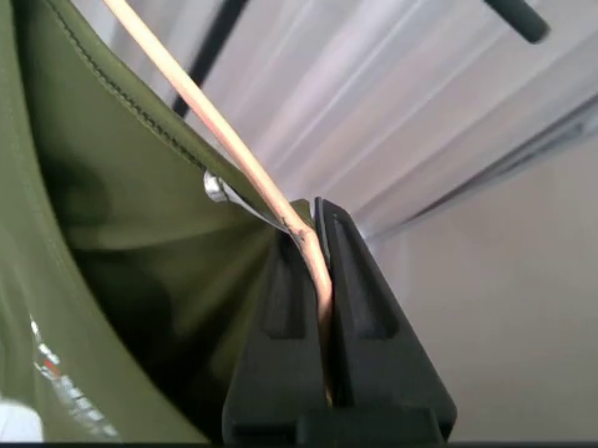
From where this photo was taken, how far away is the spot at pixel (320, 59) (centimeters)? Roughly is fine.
Maybe 107 cm.
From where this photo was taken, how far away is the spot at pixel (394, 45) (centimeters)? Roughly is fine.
Maybe 103 cm.
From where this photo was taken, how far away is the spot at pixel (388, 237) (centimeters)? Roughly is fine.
Maybe 158 cm.
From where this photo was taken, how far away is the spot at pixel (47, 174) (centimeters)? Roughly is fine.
Maybe 20 cm.
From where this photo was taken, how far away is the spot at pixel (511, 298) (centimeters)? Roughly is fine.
Maybe 111 cm.
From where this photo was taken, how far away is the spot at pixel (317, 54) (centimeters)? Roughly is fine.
Maybe 106 cm.
